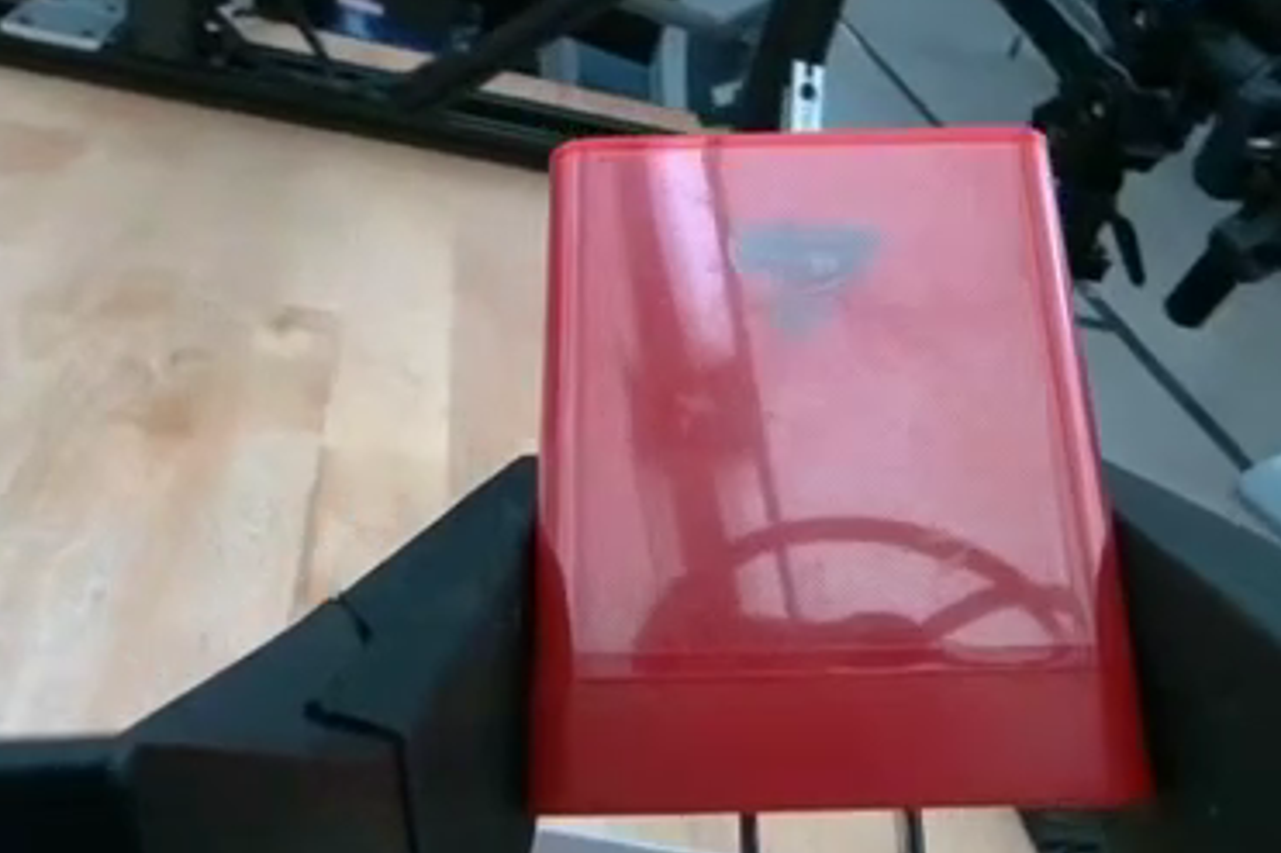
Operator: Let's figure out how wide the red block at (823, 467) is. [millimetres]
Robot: The red block at (823, 467): about 44 mm.
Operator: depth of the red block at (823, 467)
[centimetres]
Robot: Roughly 8.8 cm.
